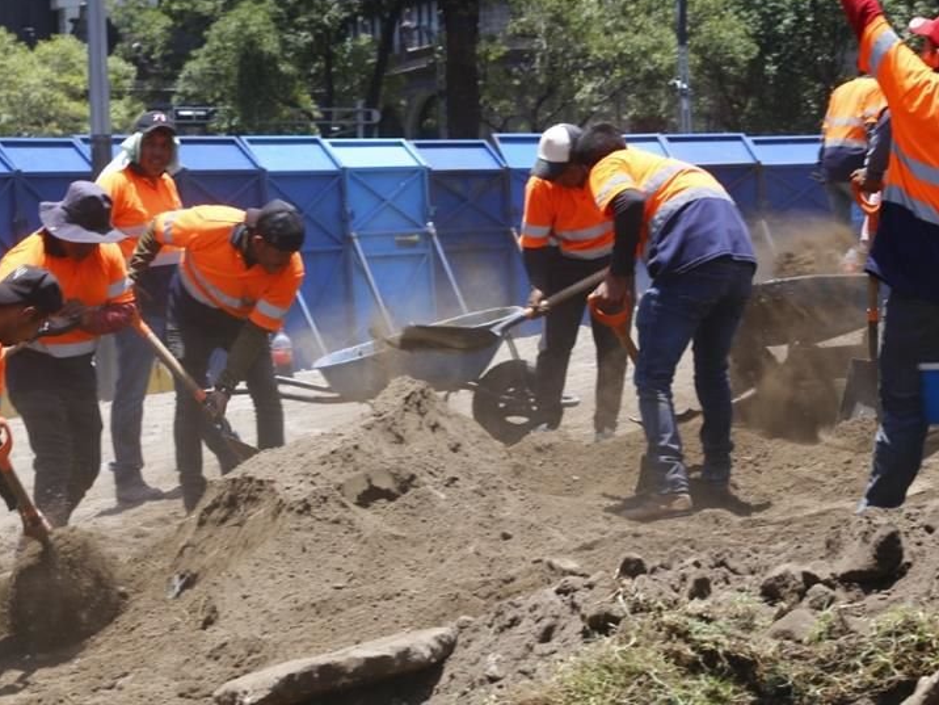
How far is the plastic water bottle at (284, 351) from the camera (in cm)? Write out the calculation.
Endpoints: (281, 332), (285, 375)
Physical size ≈ 30.7 cm
Size in the image = sqrt((285 - 281)^2 + (375 - 332)^2) = 43 px
Focal length ≈ 1790 px
Depth = focal length * physical size / size in the image = 1790 * 30.7 / 43 = 1278.0 cm
